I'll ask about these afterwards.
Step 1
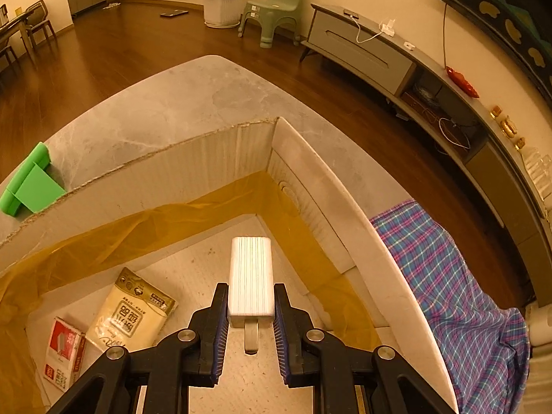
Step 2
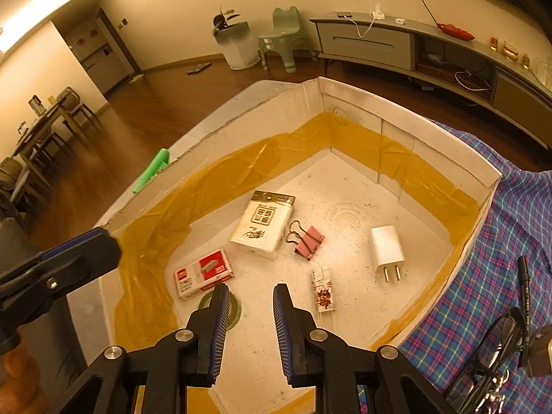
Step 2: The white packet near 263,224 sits 26.3 cm from the camera.
